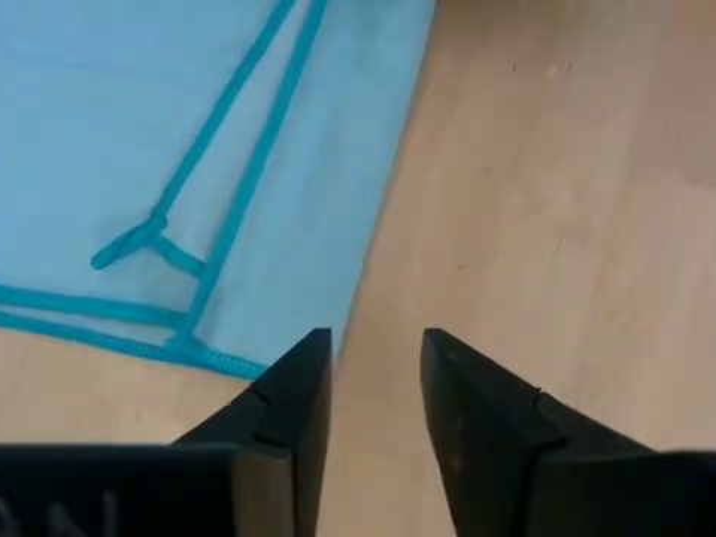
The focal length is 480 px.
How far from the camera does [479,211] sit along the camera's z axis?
8.26 inches

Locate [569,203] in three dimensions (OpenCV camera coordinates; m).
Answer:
(0.091, -0.028, 0.214)

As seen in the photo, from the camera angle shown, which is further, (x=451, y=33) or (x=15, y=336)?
(x=451, y=33)

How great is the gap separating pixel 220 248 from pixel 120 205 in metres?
0.046

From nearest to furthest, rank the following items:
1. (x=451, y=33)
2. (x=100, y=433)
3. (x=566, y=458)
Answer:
(x=566, y=458)
(x=100, y=433)
(x=451, y=33)

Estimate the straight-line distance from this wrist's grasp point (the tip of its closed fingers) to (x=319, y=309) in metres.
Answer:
0.092

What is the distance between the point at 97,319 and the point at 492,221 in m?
0.170

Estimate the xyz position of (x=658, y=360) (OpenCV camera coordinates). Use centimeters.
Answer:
(12.7, 3.9, 21.1)

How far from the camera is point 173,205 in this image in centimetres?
19.8

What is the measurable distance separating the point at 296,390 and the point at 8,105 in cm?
20.3

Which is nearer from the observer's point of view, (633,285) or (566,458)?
(566,458)

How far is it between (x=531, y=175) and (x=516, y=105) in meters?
0.032

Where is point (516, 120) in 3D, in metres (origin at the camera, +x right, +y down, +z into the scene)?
(0.069, -0.065, 0.215)

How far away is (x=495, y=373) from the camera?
8.3 centimetres

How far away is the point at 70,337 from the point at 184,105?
108 millimetres

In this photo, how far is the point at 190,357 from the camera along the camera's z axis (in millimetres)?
193

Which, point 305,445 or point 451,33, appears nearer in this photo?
point 305,445

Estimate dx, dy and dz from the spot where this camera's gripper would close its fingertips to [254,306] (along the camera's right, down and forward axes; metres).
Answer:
(-0.047, -0.005, 0.087)

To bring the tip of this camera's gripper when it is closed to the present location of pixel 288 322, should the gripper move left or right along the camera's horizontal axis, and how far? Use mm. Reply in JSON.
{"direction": "left", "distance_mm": 33}

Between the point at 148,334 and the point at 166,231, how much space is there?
0.043 meters

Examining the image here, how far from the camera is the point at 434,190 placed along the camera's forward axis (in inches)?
8.22

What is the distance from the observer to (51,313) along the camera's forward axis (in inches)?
7.43

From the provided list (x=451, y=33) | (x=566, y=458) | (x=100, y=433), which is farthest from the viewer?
(x=451, y=33)

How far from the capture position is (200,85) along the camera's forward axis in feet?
0.668

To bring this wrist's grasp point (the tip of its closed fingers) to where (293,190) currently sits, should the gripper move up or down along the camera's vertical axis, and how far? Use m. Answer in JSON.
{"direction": "up", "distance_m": 0.053}

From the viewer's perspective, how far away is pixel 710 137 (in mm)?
222

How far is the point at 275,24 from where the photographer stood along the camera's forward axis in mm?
209
